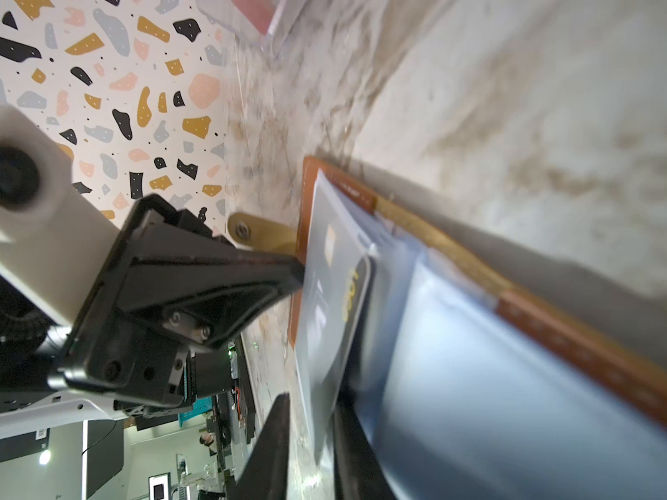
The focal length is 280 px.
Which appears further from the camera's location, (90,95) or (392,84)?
(90,95)

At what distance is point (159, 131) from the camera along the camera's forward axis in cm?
51.9

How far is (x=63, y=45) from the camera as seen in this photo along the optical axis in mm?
420

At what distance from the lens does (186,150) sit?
21.64 inches

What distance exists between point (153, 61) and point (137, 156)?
0.165 metres

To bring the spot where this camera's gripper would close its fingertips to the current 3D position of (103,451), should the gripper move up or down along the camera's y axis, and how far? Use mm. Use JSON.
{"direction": "down", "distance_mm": 521}

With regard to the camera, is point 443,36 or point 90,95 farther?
point 90,95

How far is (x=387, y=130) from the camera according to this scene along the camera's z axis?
82 millimetres

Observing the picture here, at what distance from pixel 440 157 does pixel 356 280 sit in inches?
1.35

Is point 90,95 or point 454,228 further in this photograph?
point 90,95

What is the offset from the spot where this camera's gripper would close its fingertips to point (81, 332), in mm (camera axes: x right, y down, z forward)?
(-94, -18, 12)

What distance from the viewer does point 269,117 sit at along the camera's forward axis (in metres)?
0.201

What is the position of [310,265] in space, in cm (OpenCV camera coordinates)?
(-1.0, 0.6, 11.5)

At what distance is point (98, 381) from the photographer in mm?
106

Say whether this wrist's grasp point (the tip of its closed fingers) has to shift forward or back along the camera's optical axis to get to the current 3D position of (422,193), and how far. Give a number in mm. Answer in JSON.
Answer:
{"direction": "back", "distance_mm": 23}

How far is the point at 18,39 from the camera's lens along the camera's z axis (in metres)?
0.396

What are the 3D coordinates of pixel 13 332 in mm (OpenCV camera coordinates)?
(-174, 42, 139)

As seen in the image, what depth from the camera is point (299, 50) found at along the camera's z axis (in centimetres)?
13.9

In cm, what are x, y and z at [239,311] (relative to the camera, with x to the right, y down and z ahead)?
(-5.0, 3.0, 14.4)

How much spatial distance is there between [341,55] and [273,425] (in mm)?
116

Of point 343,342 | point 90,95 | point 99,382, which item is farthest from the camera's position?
point 90,95

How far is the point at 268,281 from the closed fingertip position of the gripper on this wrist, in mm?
50

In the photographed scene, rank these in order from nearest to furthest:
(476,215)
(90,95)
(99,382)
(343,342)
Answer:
1. (476,215)
2. (343,342)
3. (99,382)
4. (90,95)

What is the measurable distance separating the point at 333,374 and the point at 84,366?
0.097m

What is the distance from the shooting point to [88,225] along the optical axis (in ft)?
0.392

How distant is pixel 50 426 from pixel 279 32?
452 millimetres

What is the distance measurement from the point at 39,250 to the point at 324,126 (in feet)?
0.396
